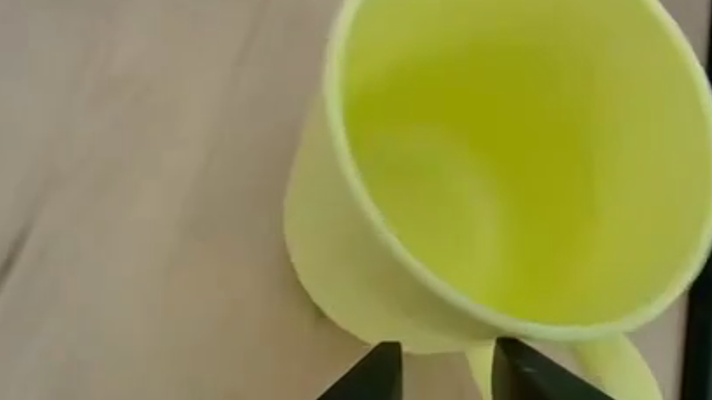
Tell me the distance from the viewpoint to the yellow-green mug.
[A] 7.2 inches [B] 4.4 inches [C] 19.6 inches [D] 11.9 inches
[A] 7.2 inches
Operator question: how far should I jog the arm left/right and up/down to center on the yellow-green mug?
[A] left 1.0 inches, then up 0.5 inches [B] right 1.0 inches, then up 0.5 inches
[B] right 1.0 inches, then up 0.5 inches
